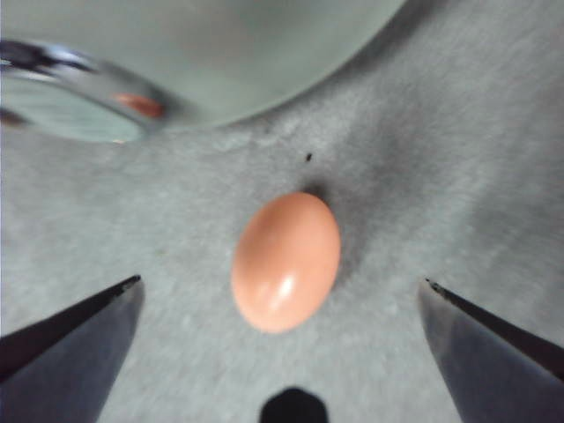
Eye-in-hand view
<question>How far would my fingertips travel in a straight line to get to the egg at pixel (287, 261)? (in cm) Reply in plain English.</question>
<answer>From the end effector fingertips to the egg at pixel (287, 261) it is 1.6 cm.</answer>
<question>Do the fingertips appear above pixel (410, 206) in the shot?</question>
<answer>No.</answer>
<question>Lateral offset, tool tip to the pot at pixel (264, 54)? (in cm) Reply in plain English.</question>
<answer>Seen from the wrist camera, the pot at pixel (264, 54) is offset from the fingertips by 0.6 cm left.</answer>
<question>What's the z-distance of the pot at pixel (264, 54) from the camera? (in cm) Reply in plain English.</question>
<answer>The camera's distance to the pot at pixel (264, 54) comes out to 10.9 cm.</answer>
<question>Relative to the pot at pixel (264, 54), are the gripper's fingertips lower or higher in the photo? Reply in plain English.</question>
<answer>The gripper's fingertips are lower in the photo.</answer>
